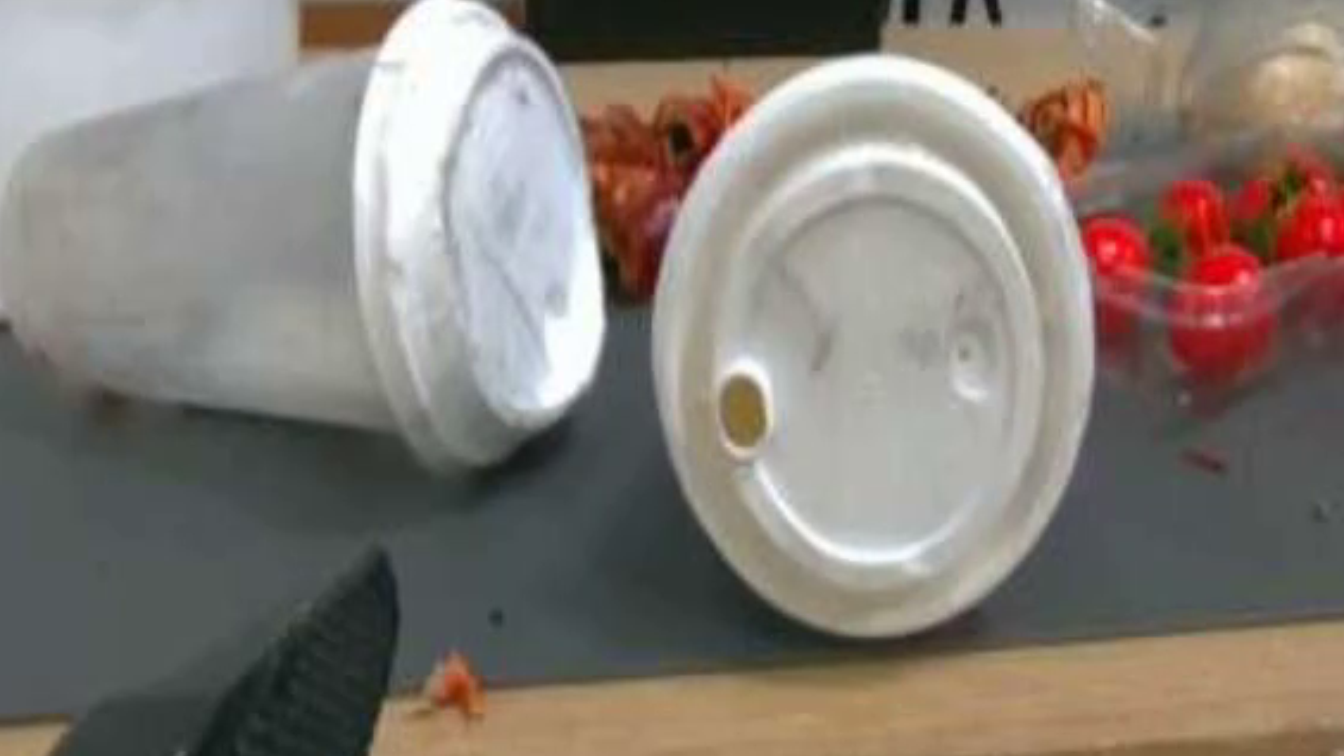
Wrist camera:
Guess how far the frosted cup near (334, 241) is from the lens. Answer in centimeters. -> About 25.8 cm.
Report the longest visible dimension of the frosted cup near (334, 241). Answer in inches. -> About 6.0 in.
